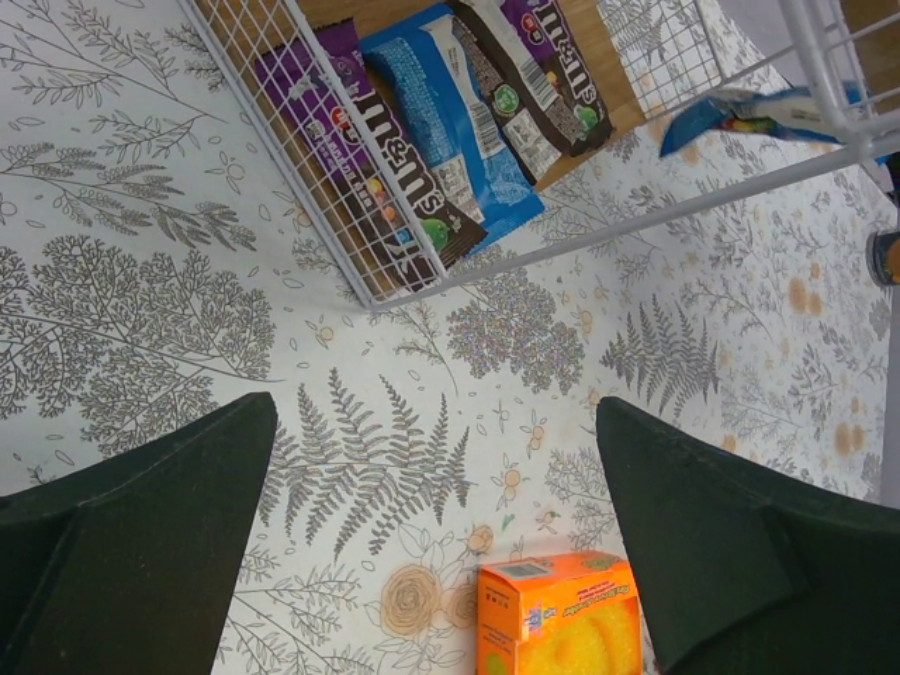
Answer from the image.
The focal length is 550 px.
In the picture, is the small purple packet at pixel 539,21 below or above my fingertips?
above
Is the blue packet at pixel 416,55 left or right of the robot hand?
left
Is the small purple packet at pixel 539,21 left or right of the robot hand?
right
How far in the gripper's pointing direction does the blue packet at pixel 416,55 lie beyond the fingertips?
approx. 0.228m
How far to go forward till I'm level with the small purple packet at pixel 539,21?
approx. 0.314m
